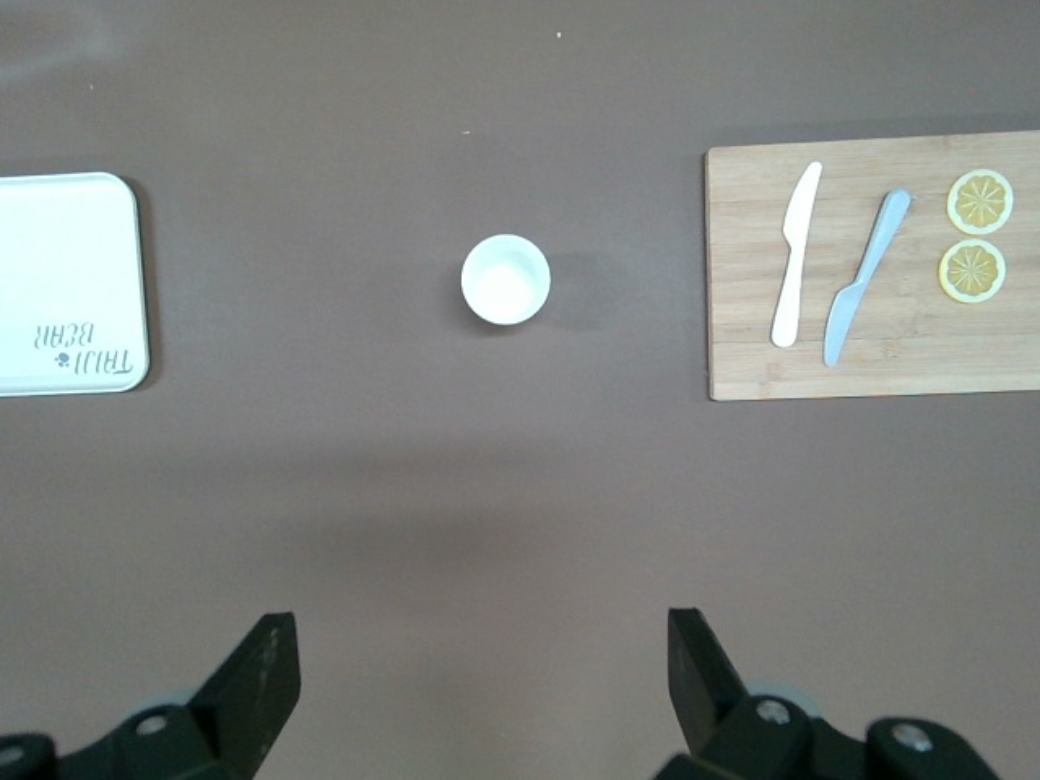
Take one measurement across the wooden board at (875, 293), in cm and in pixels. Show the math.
Actual size ≈ 23.6 cm
Endpoints: (871, 140), (879, 393)
Size in the image = sqrt((879 - 871)^2 + (393 - 140)^2) = 253 px
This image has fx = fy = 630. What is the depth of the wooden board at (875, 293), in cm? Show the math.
Depth = focal length * actual size / size in the image = 630 * 23.6 / 253 = 58.8 cm
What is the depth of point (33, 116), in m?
0.63
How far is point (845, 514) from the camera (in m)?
0.62
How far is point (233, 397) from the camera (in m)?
0.64
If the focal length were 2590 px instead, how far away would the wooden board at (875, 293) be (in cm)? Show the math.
Depth = focal length * actual size / size in the image = 2590 * 23.6 / 253 = 241.6 cm
